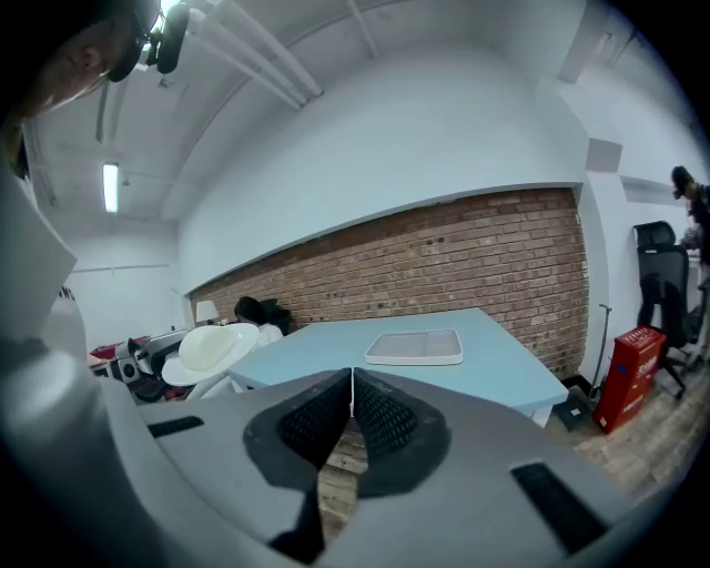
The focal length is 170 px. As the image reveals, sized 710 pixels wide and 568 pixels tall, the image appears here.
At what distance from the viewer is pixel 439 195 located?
0.815 metres

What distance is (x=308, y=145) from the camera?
1.094 meters

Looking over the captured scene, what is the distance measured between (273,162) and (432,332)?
70.72 inches

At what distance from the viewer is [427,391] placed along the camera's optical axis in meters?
0.075

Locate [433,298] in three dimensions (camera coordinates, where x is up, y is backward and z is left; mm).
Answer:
(-94, -1001, -497)

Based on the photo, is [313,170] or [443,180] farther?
[313,170]

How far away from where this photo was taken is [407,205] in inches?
35.78

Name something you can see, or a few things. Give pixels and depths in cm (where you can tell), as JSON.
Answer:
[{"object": "table", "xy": [433, 372], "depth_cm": 41.4}, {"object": "plate", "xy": [213, 350]}]

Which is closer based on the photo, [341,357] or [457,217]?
[341,357]

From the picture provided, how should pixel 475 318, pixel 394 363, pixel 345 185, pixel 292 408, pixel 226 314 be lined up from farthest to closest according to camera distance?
pixel 226 314, pixel 345 185, pixel 475 318, pixel 394 363, pixel 292 408

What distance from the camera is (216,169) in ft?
5.442

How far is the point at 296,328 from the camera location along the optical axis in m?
1.454

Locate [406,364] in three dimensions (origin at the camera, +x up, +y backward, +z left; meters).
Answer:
(-0.247, -0.474, -0.159)

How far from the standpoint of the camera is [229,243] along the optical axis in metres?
1.577

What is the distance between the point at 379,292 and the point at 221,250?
6.174 ft

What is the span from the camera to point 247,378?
0.536m

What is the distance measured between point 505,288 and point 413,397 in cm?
115.7

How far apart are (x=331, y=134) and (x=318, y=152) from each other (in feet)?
0.558
